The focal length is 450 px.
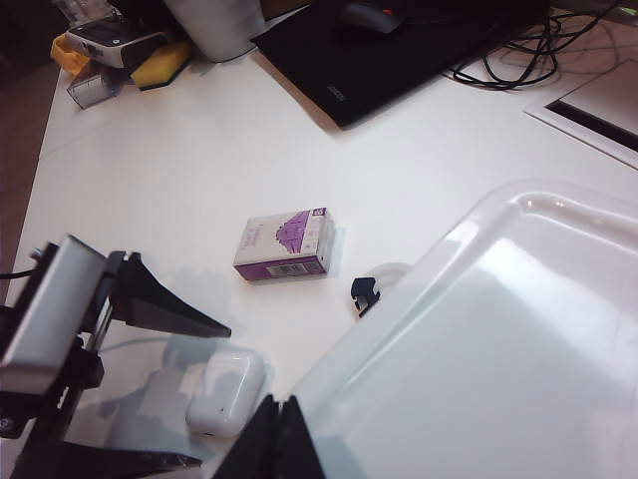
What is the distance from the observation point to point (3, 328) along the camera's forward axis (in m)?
0.20

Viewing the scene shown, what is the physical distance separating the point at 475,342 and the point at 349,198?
181 mm

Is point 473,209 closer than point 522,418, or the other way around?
point 522,418

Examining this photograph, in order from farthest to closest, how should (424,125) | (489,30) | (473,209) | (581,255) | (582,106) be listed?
(489,30) → (424,125) → (582,106) → (473,209) → (581,255)

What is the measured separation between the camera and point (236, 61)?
744 mm

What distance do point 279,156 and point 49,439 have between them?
0.34 meters

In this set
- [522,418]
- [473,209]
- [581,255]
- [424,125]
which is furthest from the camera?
[424,125]

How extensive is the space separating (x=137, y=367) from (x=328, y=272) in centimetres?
16.9

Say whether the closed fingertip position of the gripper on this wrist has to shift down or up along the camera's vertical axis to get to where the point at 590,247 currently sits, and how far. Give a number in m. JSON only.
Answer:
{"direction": "up", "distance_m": 0.031}

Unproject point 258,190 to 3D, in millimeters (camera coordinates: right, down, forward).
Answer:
(-69, -50, 471)

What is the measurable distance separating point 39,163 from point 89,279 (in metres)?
0.63

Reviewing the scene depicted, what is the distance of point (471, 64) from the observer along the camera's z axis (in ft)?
1.61

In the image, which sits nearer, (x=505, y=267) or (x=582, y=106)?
(x=505, y=267)

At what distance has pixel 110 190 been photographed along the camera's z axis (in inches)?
23.10

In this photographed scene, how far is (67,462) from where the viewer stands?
23.8cm

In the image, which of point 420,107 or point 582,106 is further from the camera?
point 420,107

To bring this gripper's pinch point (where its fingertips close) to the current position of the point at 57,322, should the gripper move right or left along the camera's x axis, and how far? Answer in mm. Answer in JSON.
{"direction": "left", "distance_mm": 114}

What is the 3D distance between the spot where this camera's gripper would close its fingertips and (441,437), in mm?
182

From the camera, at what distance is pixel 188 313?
0.31 m

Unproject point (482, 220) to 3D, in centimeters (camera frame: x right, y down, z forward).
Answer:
(11.8, -1.3, 33.8)

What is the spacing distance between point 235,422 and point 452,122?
325 mm

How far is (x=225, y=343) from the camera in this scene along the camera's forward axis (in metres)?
0.34

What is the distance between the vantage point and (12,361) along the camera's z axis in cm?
19.4

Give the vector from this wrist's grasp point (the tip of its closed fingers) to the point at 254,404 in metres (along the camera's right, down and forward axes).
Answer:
(-0.037, 0.073, 0.205)

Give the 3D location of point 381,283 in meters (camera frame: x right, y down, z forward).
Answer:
(0.040, 0.032, 0.320)

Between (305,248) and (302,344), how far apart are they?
7.2 cm

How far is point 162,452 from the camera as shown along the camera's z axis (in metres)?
0.28
